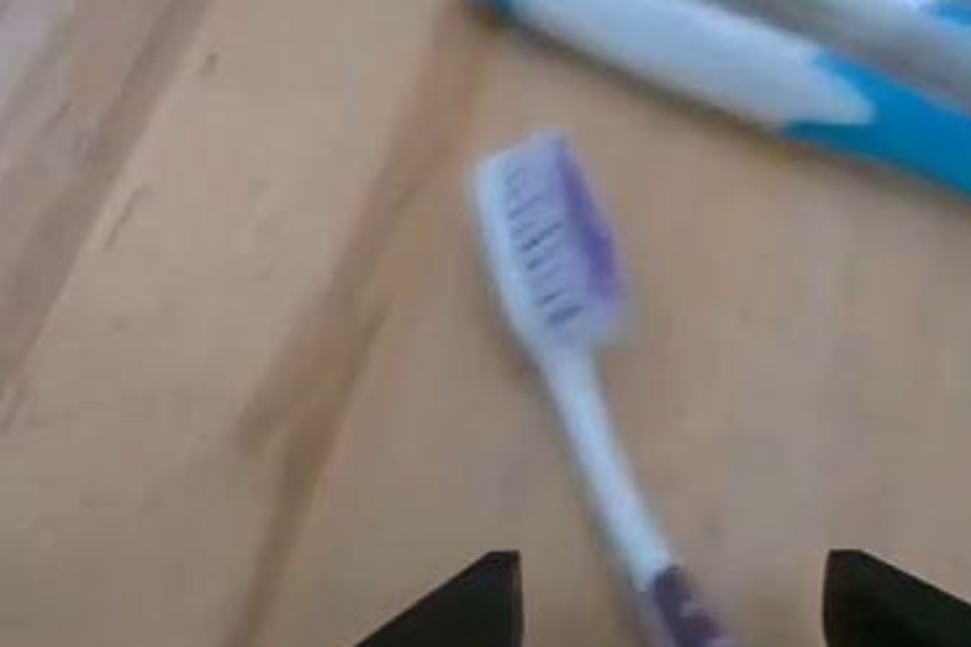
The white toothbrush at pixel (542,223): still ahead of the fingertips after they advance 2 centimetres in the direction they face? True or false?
True.
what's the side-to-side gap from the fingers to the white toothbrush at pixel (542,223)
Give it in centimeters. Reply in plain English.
My estimate is 1.8 centimetres to the left.
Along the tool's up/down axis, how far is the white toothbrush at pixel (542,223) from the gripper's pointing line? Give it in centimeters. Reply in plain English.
4.1 centimetres up relative to the gripper axis.
